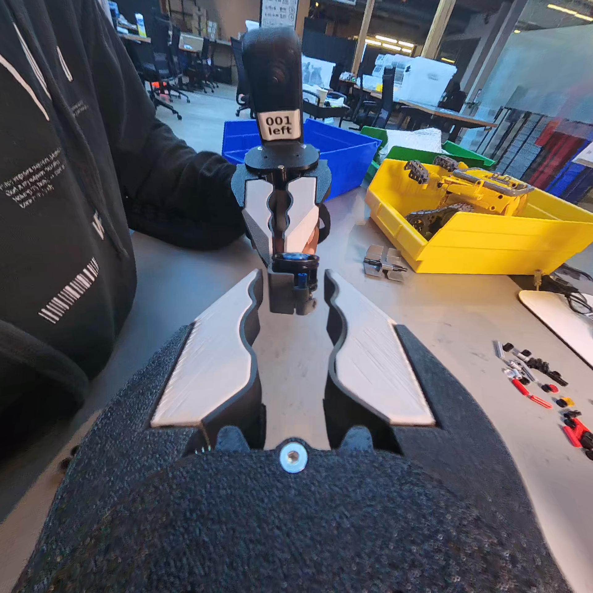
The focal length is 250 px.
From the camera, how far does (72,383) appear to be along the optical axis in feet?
0.513

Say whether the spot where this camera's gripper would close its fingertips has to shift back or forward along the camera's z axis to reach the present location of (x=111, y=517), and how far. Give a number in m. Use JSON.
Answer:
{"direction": "back", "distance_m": 0.109}

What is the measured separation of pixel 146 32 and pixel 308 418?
5.173m

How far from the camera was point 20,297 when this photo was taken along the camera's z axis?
0.432 feet

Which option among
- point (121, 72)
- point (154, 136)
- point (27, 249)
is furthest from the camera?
point (154, 136)

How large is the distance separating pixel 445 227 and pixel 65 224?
368mm

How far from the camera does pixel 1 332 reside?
0.382 feet

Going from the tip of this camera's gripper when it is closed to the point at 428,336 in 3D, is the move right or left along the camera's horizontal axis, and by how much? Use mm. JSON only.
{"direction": "right", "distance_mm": 149}

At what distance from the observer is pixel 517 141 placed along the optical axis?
4089mm

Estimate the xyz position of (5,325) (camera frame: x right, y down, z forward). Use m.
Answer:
(-0.138, 0.014, 0.118)

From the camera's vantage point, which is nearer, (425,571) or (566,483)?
(425,571)

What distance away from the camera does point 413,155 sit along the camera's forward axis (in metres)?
0.572

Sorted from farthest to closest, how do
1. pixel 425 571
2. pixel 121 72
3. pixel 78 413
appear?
1. pixel 121 72
2. pixel 78 413
3. pixel 425 571

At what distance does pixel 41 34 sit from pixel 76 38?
0.049 metres

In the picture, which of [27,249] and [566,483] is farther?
[566,483]

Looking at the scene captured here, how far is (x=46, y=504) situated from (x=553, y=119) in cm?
589.5

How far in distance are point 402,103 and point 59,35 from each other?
398.9cm

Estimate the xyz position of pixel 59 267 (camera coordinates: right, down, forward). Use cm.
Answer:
(-14.5, -1.8, 15.2)

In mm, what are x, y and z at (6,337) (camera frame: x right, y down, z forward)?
(-138, 19, 118)

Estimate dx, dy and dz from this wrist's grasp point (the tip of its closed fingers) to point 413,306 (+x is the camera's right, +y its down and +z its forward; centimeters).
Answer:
(14.8, 2.7, 16.3)

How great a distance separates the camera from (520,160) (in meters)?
4.038

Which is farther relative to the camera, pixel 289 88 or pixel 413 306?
pixel 413 306

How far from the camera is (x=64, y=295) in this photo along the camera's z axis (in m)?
0.156

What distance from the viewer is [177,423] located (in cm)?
6.2

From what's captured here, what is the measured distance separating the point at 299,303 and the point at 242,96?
4091mm

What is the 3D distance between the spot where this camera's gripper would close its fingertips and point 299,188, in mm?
101

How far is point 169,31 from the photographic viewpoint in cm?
327.7
